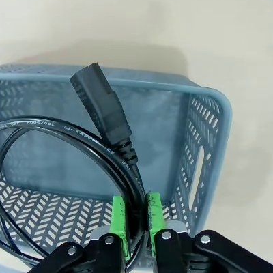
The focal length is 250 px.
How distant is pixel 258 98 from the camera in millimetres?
313

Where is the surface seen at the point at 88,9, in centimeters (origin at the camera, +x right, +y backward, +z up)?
(-6.0, -27.9, 16.0)

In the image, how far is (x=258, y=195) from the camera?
377 millimetres

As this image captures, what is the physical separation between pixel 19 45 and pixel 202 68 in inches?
9.79

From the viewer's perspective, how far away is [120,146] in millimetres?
130

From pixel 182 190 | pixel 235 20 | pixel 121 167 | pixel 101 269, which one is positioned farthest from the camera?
pixel 182 190

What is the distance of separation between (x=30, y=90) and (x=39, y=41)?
68 millimetres

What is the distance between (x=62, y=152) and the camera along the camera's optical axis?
0.354m

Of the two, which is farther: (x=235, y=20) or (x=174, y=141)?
(x=174, y=141)

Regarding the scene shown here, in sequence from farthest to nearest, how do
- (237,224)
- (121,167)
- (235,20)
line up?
(237,224) → (235,20) → (121,167)

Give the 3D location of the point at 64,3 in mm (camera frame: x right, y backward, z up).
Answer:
(-92, -276, 170)

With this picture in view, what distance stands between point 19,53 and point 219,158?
28.7 centimetres

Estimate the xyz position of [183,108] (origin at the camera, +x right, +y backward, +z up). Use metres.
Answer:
(0.061, -0.318, 0.037)

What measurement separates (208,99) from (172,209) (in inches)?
7.56

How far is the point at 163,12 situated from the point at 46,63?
16.7 centimetres

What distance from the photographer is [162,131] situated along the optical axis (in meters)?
0.335

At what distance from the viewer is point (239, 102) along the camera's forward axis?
31.7 cm

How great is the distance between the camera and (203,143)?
0.247 m

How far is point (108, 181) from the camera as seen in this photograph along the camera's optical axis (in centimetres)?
37.0

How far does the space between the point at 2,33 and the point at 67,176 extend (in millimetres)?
235

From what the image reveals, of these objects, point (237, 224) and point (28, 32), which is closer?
point (28, 32)

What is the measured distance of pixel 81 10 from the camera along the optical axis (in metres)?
0.279
